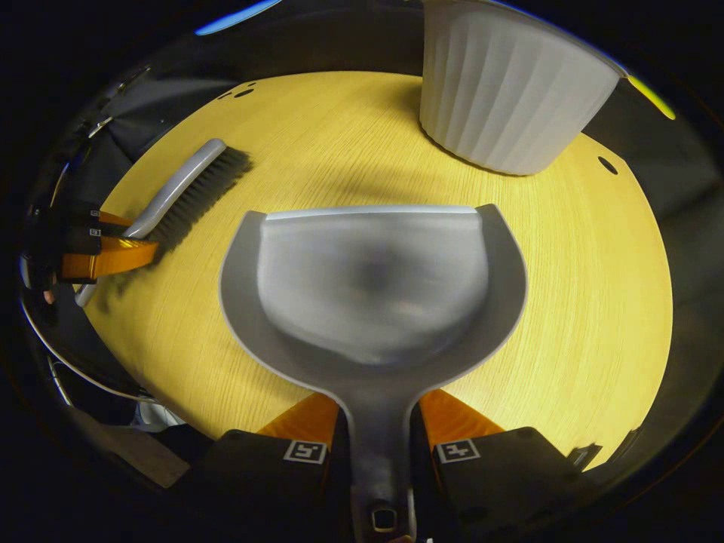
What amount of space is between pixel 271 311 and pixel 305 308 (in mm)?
25

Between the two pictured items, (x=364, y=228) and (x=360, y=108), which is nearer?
(x=364, y=228)

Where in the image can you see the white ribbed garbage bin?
[510,91]

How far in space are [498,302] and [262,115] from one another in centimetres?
39.8

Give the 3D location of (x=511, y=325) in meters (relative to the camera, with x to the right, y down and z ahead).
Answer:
(0.085, 0.035, 0.115)

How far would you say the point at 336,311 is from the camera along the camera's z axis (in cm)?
16.6

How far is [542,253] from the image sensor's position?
0.182 metres

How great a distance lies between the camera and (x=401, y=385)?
0.115 metres

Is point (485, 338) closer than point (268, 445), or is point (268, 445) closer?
point (268, 445)

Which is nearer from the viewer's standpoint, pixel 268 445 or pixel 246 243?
pixel 268 445

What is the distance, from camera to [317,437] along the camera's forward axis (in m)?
0.076

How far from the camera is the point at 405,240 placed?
17.6 cm

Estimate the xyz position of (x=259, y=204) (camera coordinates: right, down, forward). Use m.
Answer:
(-0.102, -0.076, 0.216)

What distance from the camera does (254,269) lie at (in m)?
0.173

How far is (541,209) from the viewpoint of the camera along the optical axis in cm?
19.7

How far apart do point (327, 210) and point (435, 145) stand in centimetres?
16.0

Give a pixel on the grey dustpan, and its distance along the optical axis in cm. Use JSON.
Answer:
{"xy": [374, 286], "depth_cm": 17.0}

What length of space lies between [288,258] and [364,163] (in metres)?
0.134

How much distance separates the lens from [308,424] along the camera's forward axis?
0.085 m
